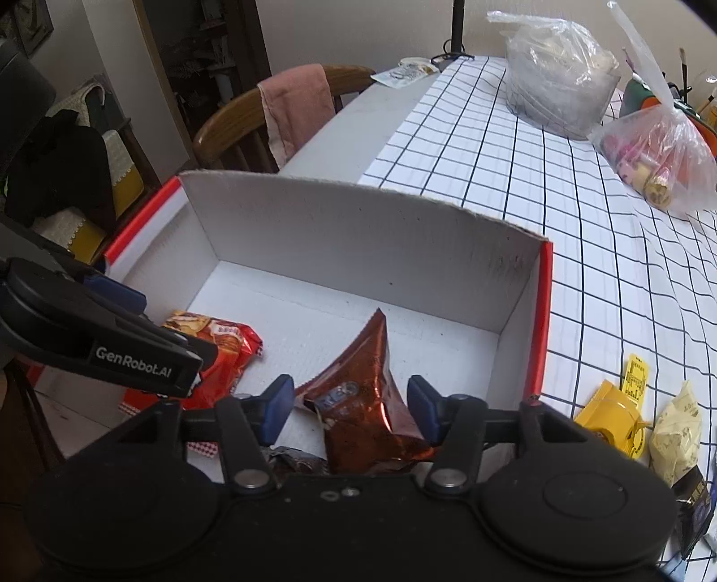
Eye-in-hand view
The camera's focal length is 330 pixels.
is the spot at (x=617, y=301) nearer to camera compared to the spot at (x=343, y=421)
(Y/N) N
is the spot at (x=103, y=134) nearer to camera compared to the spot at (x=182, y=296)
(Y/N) N
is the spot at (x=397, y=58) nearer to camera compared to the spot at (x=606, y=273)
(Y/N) N
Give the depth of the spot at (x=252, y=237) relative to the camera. 26.9 centimetres
